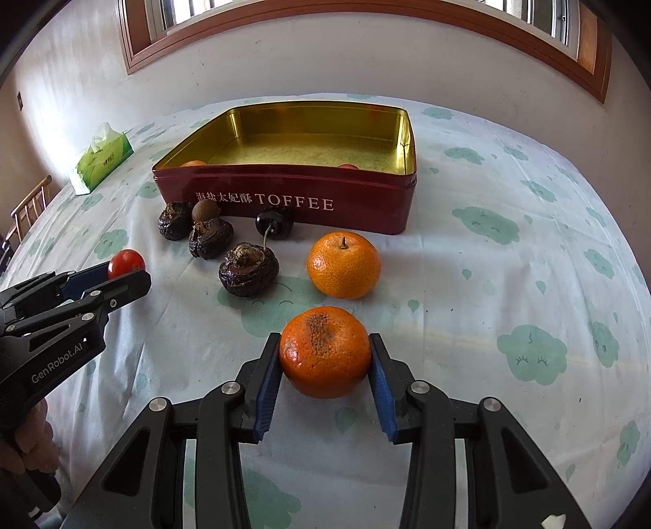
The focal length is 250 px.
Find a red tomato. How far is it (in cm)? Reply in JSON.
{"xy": [125, 261], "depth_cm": 13.6}
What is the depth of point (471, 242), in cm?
17.6
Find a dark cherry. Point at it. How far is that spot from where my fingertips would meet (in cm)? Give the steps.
Where the fingertips would meet: pixel (326, 345), depth ≈ 12.9 cm
Dark cherry: pixel (279, 219), depth ≈ 17.0 cm
Ahead = object depth - fingertip depth = 17.0 - 12.9 = 4.1 cm
Right of the fingertips ≈ -3.3 cm
Down from the fingertips ≈ -7.6 cm
Straight-line distance = √(ahead² + right² + down²) = √(4.1² + (-3.3)² + (-7.6)²) = 9.2 cm
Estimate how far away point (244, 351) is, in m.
0.13
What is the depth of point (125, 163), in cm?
33.9
